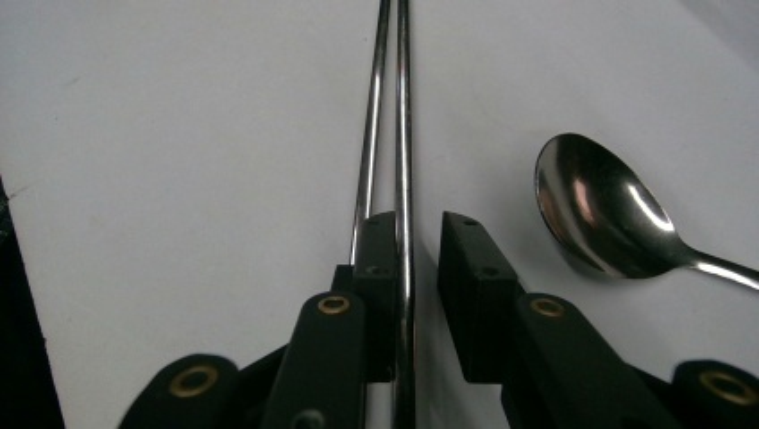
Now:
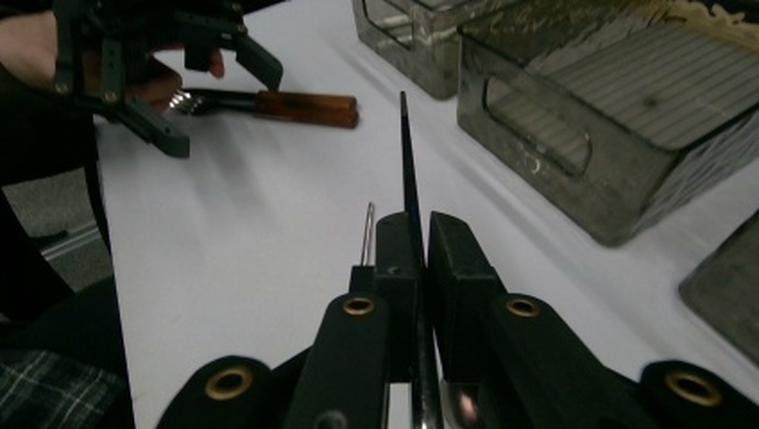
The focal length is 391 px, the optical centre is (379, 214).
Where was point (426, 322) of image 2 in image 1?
on the gripper
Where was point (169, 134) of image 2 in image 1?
moved
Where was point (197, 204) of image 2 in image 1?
out of view
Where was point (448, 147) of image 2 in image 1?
out of view
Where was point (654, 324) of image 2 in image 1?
out of view
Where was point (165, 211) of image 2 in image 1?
out of view
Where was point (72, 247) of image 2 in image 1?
out of view
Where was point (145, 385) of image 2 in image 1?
[26, 179]
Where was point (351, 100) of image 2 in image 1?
out of view
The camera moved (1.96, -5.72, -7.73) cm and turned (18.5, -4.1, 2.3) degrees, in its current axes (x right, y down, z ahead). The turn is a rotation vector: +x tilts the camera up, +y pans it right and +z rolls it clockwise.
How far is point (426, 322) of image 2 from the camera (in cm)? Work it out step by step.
Same point in image 1: it moves with the camera, so can't triangulate
Depth by eye ≈ 8.5 cm
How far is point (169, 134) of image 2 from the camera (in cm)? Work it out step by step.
Same point in image 1: it moved, so can't triangulate
Depth by eye ≈ 22.5 cm
